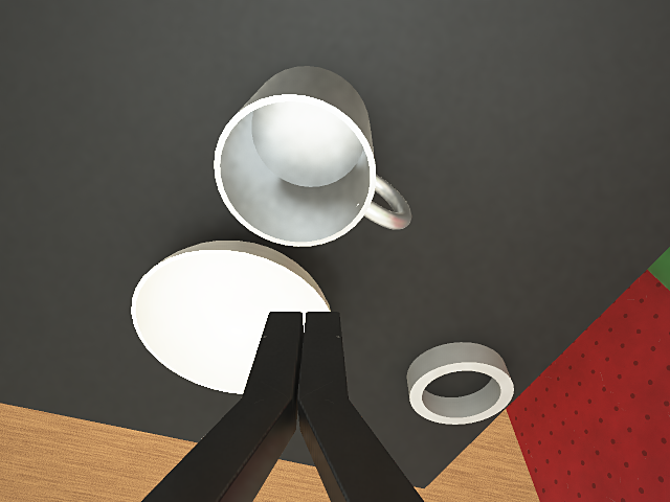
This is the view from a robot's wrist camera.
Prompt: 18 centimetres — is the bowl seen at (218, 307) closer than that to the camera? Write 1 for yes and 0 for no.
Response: 0

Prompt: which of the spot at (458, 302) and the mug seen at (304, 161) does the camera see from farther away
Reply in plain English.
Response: The farther one is the spot at (458, 302).

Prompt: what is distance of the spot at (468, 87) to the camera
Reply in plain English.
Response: About 23.9 centimetres.

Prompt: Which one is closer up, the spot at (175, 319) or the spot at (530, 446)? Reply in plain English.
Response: It's the spot at (175, 319).

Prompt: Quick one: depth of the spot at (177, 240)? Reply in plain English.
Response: 31.3 centimetres from the camera.

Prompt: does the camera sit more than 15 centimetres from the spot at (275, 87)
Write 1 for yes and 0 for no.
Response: 1

